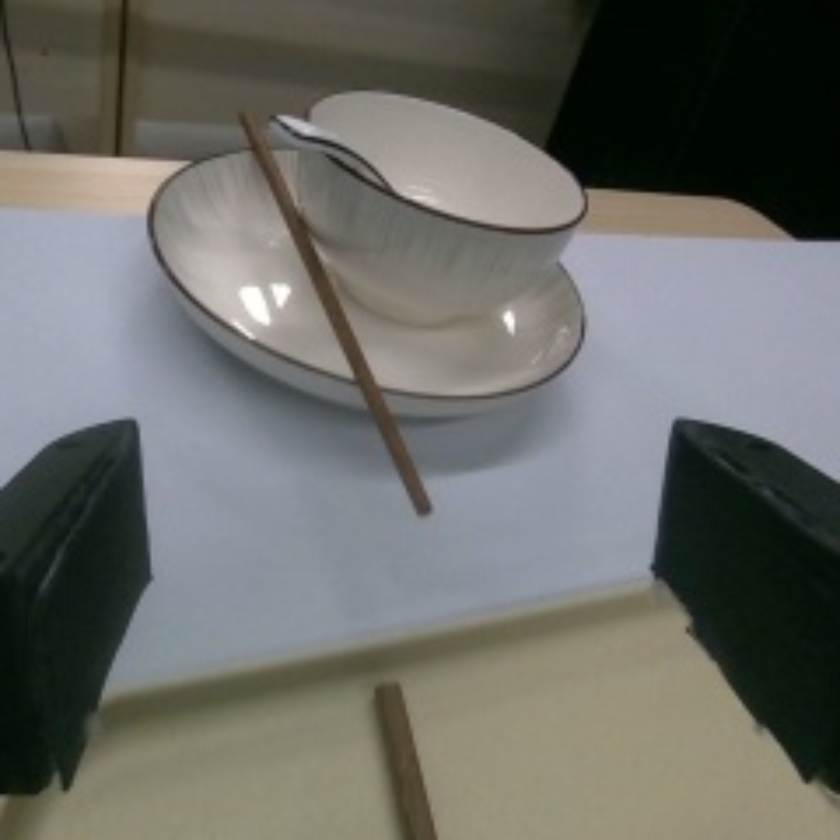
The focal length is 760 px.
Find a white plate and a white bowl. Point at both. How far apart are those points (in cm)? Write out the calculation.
White plate: at (456, 369), depth ≈ 30.5 cm
White bowl: at (439, 246), depth ≈ 25.9 cm
Gap across the image ≈ 4.1 cm
Depth gap = 30.5 - 25.9 = 4.6 cm
Distance = √(gap across the image² + depth gap²) = √(4.1² + 4.6²) = 6.2 cm
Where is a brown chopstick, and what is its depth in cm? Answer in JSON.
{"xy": [372, 393], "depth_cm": 23.3}
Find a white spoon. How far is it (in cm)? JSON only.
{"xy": [309, 138], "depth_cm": 23.6}
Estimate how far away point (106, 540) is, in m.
0.086
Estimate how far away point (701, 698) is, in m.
0.216
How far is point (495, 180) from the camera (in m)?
0.331
